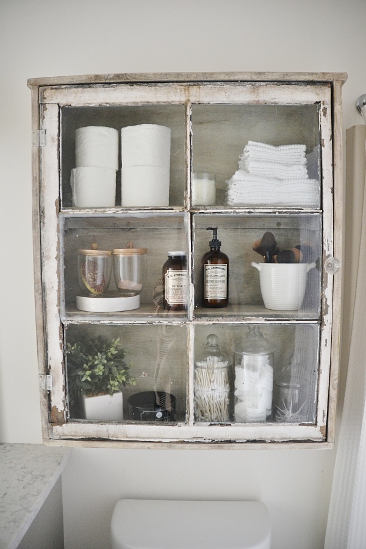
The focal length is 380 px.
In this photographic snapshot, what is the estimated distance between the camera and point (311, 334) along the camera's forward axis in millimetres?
1126

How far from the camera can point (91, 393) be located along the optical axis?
1170 mm

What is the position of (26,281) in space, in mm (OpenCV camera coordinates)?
(-583, 26, 1411)

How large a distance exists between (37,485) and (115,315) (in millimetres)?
596

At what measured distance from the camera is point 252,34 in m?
1.35

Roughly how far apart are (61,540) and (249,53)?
1.94 m

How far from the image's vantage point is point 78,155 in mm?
1124

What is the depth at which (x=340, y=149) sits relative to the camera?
108 centimetres

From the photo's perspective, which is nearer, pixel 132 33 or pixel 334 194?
pixel 334 194

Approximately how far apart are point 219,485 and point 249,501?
0.12m

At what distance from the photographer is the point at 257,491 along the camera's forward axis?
1.45 m

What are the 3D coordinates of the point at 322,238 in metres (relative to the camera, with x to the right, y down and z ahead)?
(0.40, -0.10, 1.09)

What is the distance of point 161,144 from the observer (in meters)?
1.12

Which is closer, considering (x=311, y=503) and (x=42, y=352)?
(x=42, y=352)

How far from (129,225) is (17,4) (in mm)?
954

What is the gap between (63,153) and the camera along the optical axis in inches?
43.6

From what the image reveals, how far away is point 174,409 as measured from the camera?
3.77 ft

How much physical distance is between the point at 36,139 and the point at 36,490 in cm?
106

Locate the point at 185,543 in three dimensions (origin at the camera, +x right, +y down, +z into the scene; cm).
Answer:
(1, 86, 121)

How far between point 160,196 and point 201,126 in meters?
0.24
